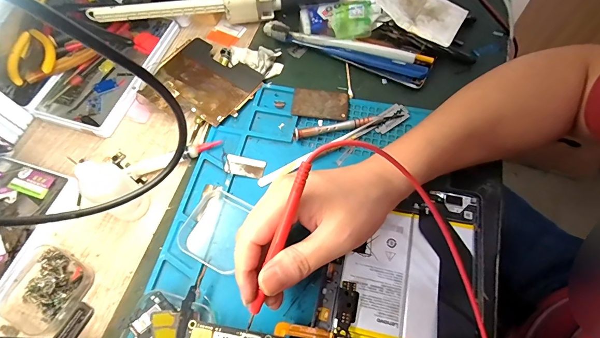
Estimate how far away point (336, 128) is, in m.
0.338
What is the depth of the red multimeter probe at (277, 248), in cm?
21.2
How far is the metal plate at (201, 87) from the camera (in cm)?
37.2
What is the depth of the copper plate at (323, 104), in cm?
35.9
